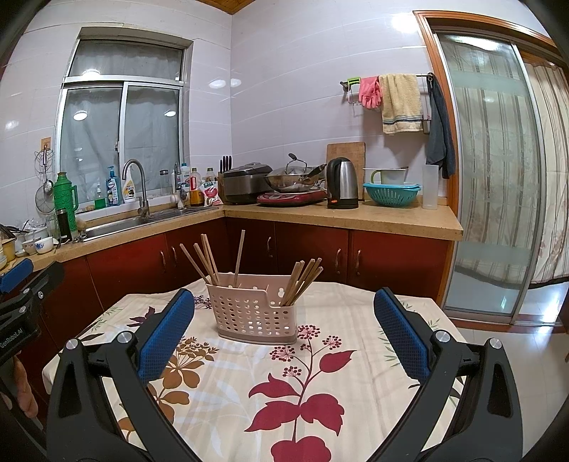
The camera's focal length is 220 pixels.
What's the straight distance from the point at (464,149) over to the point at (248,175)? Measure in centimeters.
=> About 139.0 cm apart.
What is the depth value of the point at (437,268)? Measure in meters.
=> Estimated at 0.609 m.
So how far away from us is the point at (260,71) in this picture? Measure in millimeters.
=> Somewhere near 1496 mm.
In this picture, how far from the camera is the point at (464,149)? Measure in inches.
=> The point at (464,149) sits about 37.6 in away.
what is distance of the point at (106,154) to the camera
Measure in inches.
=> Around 44.3 in.
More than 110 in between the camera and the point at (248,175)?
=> no
